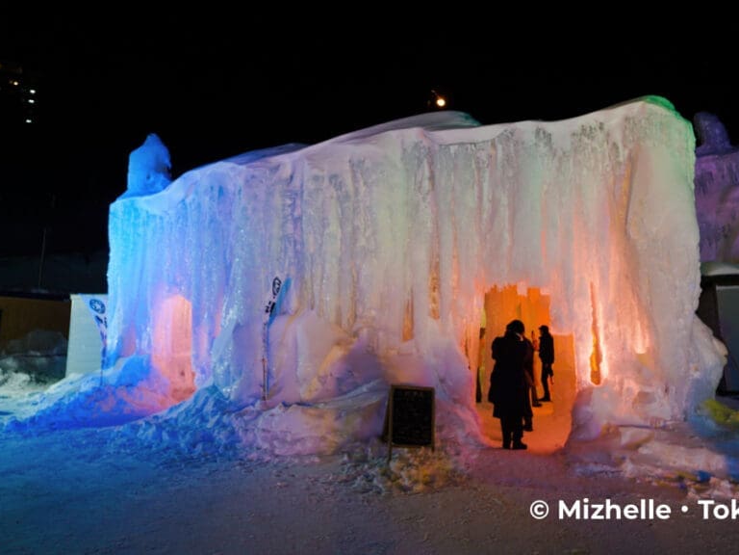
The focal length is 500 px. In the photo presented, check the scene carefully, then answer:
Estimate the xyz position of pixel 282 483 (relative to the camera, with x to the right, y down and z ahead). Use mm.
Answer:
(-826, 1975, 4889)

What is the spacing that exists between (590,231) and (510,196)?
1.23 meters

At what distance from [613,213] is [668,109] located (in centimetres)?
140

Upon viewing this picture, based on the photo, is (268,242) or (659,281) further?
(268,242)

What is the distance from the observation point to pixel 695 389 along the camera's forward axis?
589cm

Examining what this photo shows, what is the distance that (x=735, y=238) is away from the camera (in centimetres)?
1174

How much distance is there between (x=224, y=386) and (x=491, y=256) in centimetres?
458

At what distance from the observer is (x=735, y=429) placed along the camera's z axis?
5.27m

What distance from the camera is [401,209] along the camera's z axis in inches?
300

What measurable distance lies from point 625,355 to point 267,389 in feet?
16.5

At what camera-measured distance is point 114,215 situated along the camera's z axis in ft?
37.3

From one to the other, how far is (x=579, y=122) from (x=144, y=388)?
8715mm

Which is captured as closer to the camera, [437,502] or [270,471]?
[437,502]

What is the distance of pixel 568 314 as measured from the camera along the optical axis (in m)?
6.96

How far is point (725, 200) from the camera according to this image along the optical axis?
1205 cm

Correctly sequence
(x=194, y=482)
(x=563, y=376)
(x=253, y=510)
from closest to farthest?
(x=253, y=510)
(x=194, y=482)
(x=563, y=376)

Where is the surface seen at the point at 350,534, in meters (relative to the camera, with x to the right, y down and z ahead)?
(-0.12, 1.79, 3.51)

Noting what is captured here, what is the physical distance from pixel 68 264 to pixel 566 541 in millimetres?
37442

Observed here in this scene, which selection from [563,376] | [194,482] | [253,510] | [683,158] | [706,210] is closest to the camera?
[253,510]

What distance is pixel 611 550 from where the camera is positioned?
10.1 feet

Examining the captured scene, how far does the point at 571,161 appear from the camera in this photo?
6.69m

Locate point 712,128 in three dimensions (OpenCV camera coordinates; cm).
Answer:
(953, -414, 1319)

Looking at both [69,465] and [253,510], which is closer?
[253,510]
